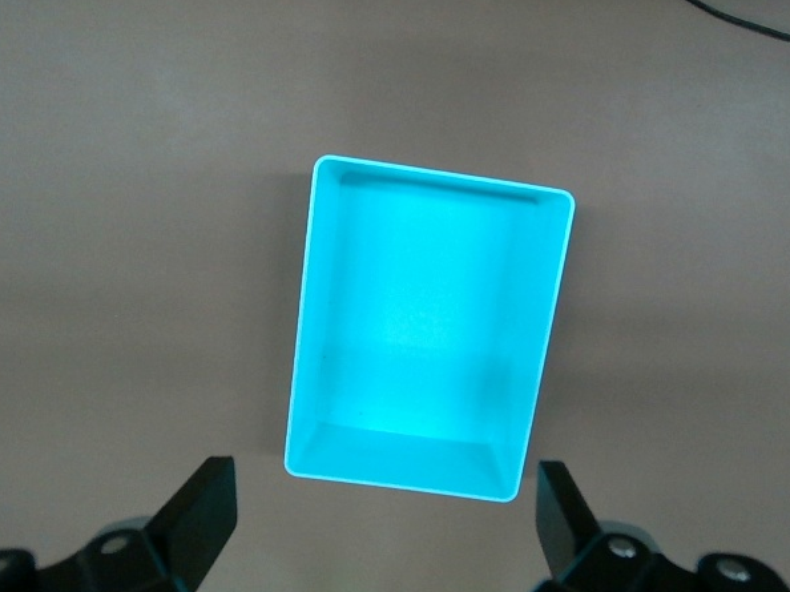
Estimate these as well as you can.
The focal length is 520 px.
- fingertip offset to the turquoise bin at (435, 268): 3 cm to the right, 3 cm up, 41 cm forward
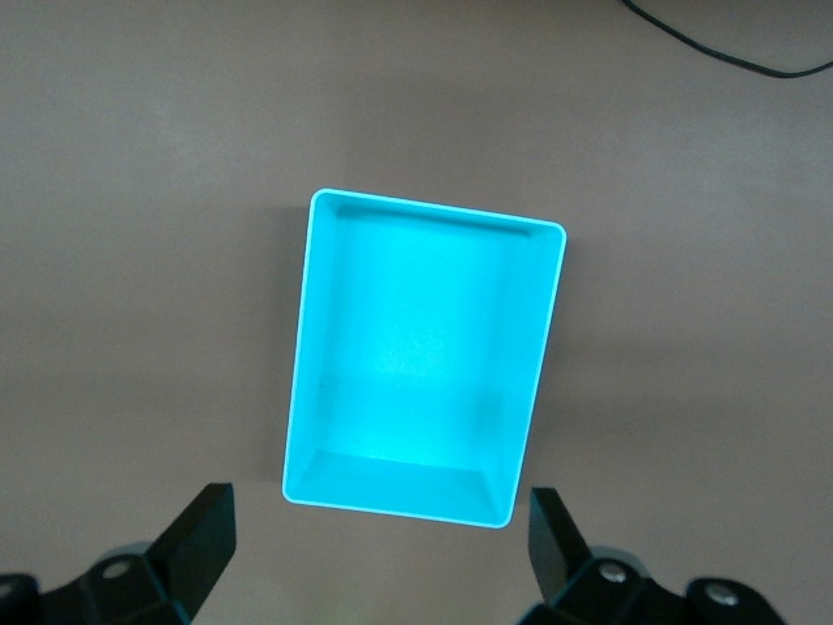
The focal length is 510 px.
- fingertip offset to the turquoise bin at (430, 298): 3 cm to the right, 3 cm up, 41 cm forward
